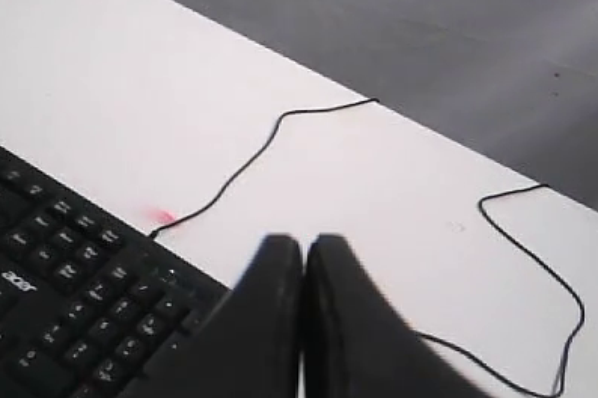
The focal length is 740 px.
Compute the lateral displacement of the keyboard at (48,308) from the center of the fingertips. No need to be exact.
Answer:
Left 14 cm
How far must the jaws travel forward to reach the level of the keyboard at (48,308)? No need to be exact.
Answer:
Approx. 27 cm
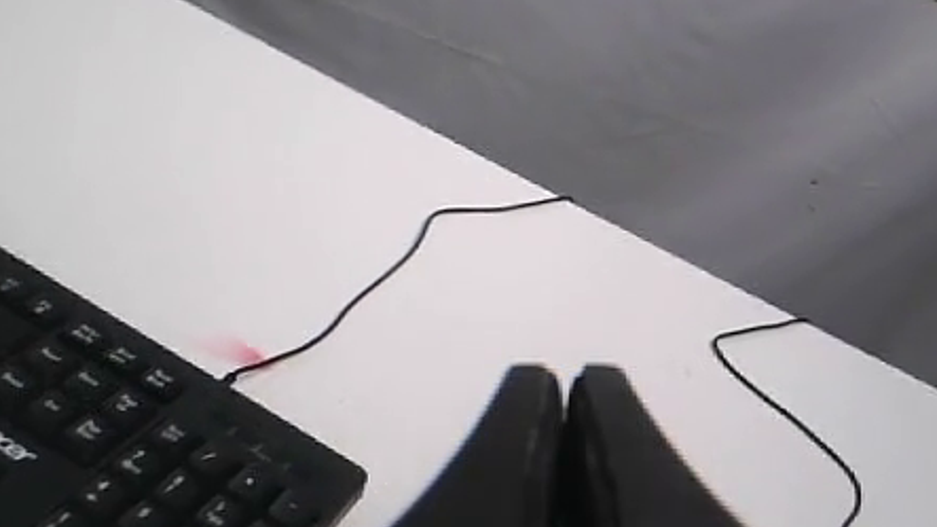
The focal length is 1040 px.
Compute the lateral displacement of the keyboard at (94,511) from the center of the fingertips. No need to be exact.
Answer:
Left 16 cm
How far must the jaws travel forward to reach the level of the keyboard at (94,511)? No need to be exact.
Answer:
Approx. 21 cm
